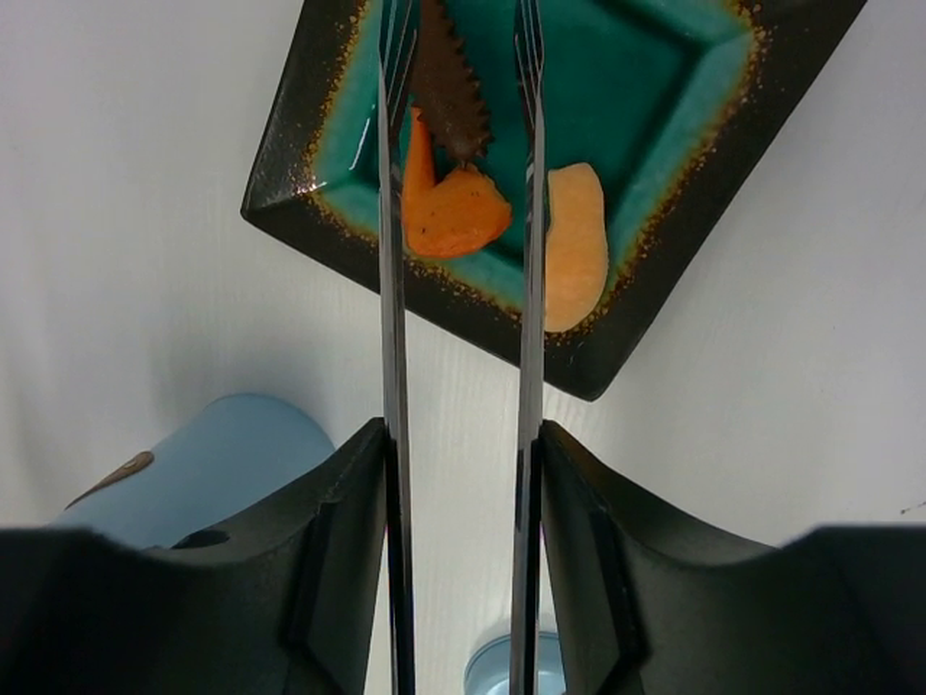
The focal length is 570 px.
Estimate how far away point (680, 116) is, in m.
0.246
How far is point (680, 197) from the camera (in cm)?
25.3
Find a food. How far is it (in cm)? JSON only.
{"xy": [576, 239], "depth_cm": 26.3}
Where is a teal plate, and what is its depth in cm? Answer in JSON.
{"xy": [670, 93], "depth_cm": 24.6}
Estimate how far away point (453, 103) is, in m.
0.242
